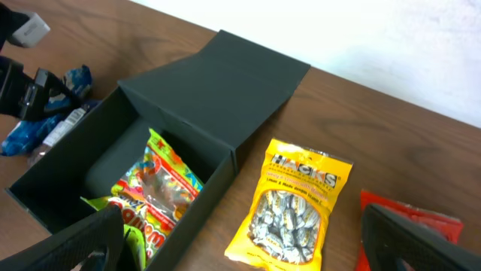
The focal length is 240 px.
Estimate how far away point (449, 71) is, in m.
0.36
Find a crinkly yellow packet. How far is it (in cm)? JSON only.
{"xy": [278, 241], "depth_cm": 28.4}
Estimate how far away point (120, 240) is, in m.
0.09
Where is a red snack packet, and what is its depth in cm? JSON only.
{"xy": [446, 225], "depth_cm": 27.7}
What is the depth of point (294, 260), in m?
0.28
